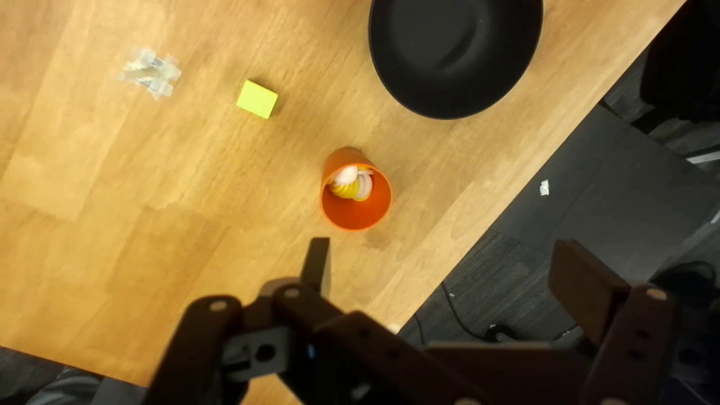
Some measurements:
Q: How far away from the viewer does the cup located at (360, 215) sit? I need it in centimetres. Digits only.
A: 46.6
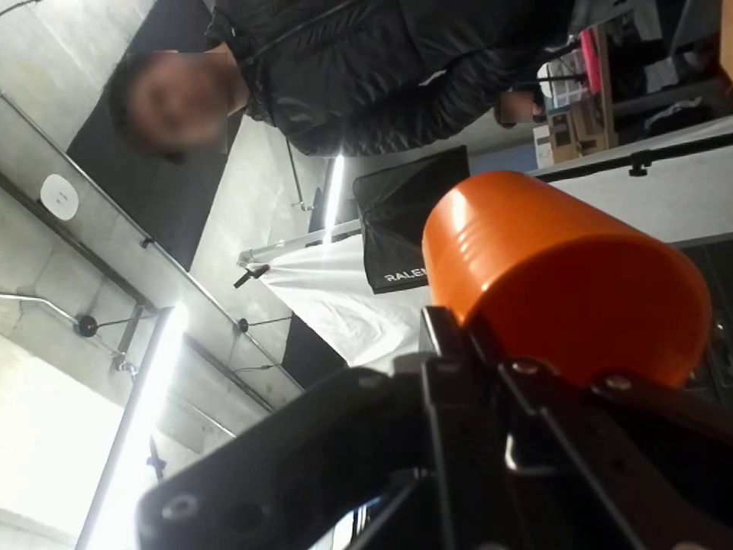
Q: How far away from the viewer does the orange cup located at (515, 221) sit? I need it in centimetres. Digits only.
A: 16.5
